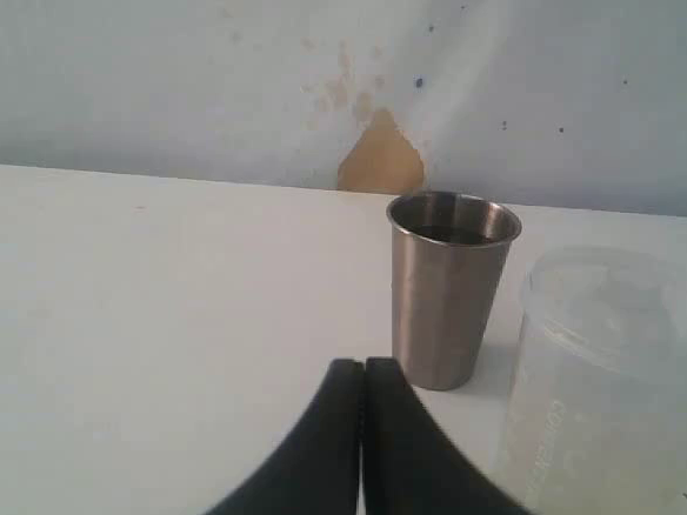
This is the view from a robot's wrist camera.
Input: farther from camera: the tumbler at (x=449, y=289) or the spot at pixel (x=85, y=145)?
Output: I think the spot at pixel (x=85, y=145).
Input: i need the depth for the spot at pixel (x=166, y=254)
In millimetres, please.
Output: I'd say 562 millimetres.
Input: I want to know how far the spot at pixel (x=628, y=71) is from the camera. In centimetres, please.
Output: Depth: 65.7 centimetres.
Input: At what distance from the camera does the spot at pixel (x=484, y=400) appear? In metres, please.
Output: About 0.408 metres from the camera.
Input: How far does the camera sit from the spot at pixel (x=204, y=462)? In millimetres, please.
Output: I'd say 345 millimetres.
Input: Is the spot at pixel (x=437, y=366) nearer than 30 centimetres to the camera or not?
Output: Nope
